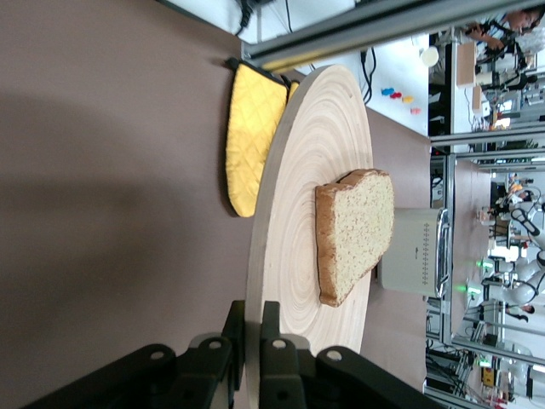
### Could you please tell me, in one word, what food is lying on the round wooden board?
Bread

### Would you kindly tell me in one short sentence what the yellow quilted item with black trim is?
It is an oven mitt.

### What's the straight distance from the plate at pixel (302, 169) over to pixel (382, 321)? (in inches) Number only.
38.6

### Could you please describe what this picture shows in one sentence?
A black robotic gripper is at a round wooden board holding a slice of bread, with a yellow oven mitt and a white toaster nearby on a brown table, and robot arms in the background.

